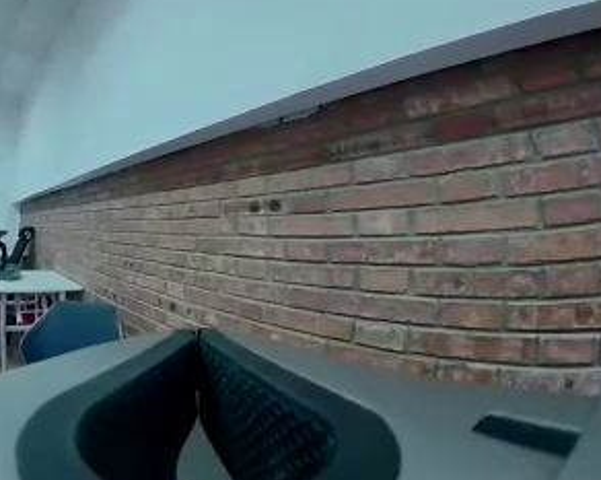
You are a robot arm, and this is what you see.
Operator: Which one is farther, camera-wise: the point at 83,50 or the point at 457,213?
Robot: I'd go with the point at 83,50.
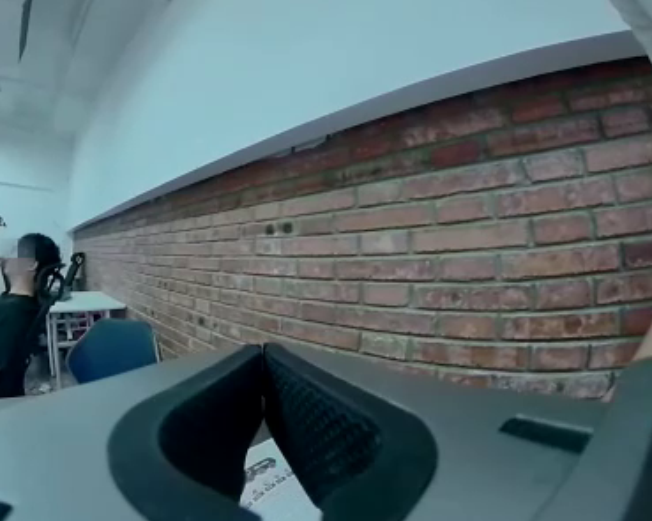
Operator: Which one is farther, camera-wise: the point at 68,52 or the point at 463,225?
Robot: I'd go with the point at 68,52.
